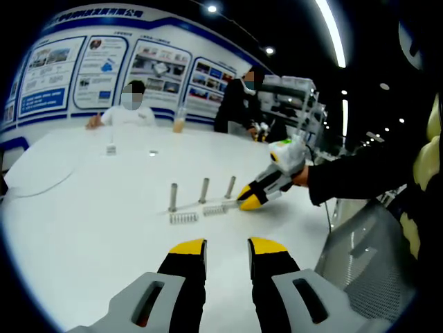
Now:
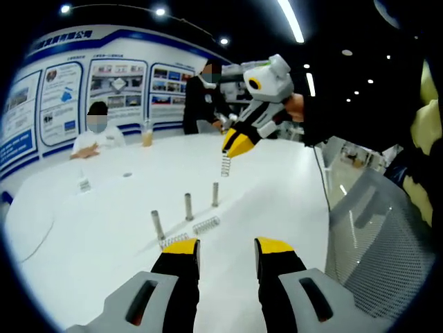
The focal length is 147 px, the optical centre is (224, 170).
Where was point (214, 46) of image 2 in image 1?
[259, 53]
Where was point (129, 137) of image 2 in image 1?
[160, 120]
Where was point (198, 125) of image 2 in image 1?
[229, 125]
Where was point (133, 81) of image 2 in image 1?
[175, 69]
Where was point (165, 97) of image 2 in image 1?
[203, 92]
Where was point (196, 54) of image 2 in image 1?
[241, 57]
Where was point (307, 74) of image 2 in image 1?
[343, 101]
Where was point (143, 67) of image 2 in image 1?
[187, 58]
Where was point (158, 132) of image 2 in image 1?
[190, 123]
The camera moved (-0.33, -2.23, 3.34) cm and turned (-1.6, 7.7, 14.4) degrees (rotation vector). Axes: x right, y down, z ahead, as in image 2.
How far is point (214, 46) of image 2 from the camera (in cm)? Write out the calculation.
Same point in image 1: (259, 53)
Lens distortion: too large to triangulate
Estimated depth: about 249.2 cm
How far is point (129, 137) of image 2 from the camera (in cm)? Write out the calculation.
Same point in image 1: (160, 120)
Lens distortion: too large to triangulate
Estimated depth: about 185.4 cm
